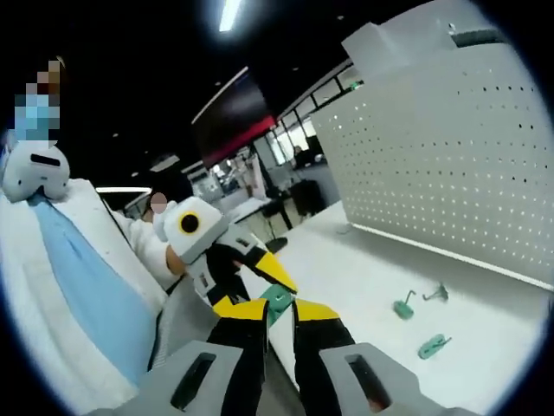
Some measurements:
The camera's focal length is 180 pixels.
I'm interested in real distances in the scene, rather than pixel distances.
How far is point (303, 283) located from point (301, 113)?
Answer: I get 5.291 meters.
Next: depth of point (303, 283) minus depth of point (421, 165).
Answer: Roughly 0.168 meters farther from the camera.
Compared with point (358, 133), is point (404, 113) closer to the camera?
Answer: yes
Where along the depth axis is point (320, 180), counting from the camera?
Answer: Roughly 2.735 meters from the viewpoint.
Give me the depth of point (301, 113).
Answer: Maybe 4.678 meters.
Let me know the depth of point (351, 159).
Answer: 0.435 meters.
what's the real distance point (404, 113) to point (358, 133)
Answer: Approximately 0.138 meters.
